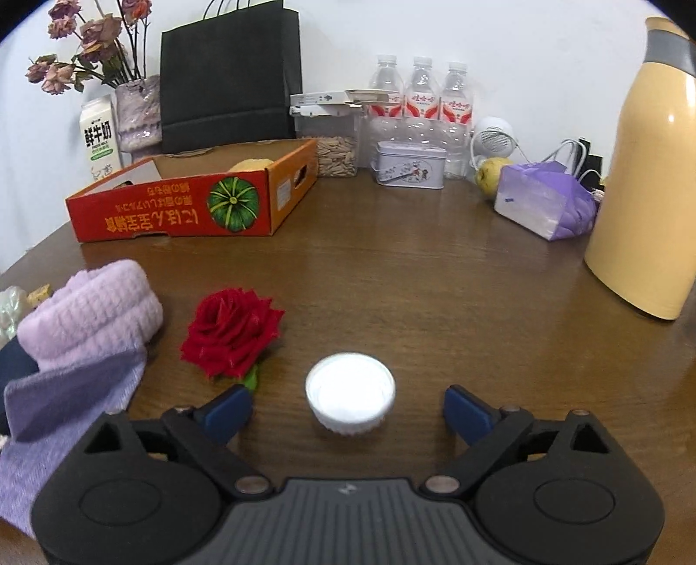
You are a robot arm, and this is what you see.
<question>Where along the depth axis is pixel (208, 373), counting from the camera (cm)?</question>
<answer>Estimated at 15.7 cm.</answer>
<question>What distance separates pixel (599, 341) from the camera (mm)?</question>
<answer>Estimated at 193 mm.</answer>
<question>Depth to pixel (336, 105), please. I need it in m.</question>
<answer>Depth: 0.414 m.</answer>
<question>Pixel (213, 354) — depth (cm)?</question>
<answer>About 15.6 cm from the camera.</answer>
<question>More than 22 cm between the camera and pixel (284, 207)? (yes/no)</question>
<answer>Yes.</answer>
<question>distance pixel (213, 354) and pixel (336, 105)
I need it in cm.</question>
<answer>roughly 42.6 cm</answer>
